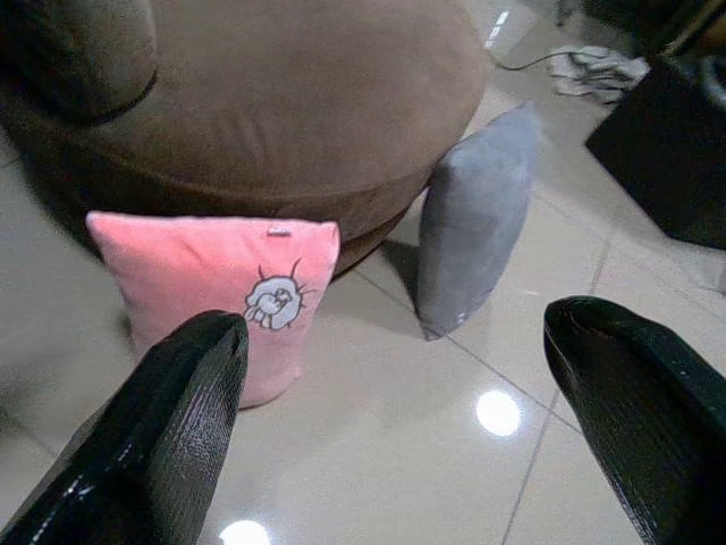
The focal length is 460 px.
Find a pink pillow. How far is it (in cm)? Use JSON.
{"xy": [177, 267], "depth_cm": 48.8}
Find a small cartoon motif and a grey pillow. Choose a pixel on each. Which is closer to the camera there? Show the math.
Small cartoon motif: pixel (273, 301), depth ≈ 53.7 cm
Grey pillow: pixel (478, 199), depth ≈ 69.0 cm
Comparison: 53.7 < 69.0
Answer: small cartoon motif
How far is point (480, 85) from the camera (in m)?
0.770
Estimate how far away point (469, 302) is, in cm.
85.1
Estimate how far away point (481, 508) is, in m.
0.758
